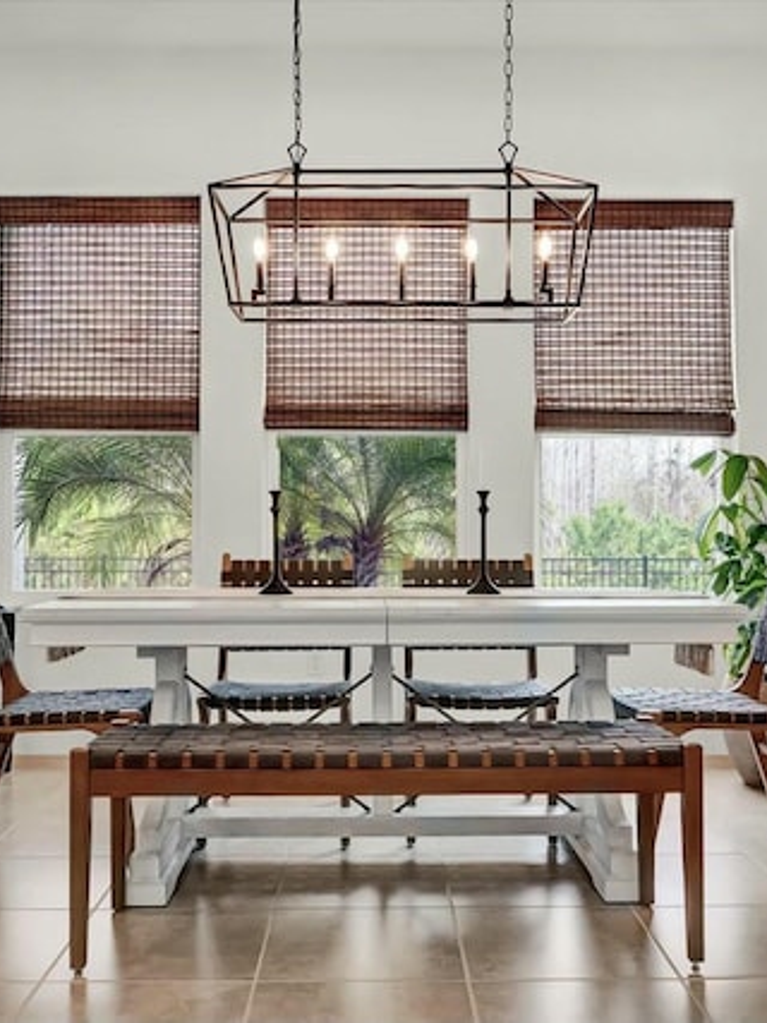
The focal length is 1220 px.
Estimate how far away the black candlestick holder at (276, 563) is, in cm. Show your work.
Edges: (271, 489), (281, 595)
Actual span ≈ 35.1 cm
Span in the image = √((281 − 271)² + (595 − 489)²) = 106 px
Depth = focal length × actual span / span in the image = 1220 × 35.1 / 106 = 404.0 cm
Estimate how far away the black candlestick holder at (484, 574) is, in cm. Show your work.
Edges: (484, 488), (484, 595)
Actual span ≈ 35.3 cm
Span in the image = 595 − 488 = 107 px
Depth = focal length × actual span / span in the image = 1220 × 35.3 / 107 = 402.5 cm
